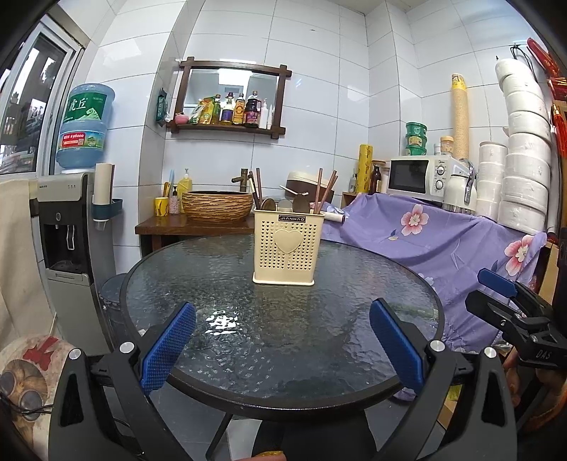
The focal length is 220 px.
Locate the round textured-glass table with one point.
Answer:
(227, 383)

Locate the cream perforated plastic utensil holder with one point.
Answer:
(284,245)

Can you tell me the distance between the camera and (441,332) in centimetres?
28.8

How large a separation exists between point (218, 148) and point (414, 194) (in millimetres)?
1220

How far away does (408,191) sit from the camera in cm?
107.3

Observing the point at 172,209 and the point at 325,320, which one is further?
the point at 172,209

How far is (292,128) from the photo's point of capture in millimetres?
1374

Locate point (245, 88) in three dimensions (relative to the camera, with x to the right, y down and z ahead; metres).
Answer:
(-0.259, -1.028, 1.220)

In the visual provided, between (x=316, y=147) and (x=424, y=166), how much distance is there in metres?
0.775

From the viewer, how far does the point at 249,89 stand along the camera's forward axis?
1.229 meters

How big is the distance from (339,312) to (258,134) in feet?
4.242

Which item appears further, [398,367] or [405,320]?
[405,320]

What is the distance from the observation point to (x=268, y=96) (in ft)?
4.185

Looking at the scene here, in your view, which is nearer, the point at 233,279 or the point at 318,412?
the point at 318,412

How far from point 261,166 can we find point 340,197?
64.1 cm

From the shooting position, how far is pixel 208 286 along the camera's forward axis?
0.423 m

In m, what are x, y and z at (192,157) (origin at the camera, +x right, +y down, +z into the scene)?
(-0.582, -0.524, 1.250)

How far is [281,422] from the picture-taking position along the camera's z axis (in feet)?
0.566

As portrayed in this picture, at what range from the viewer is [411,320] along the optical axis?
335 mm
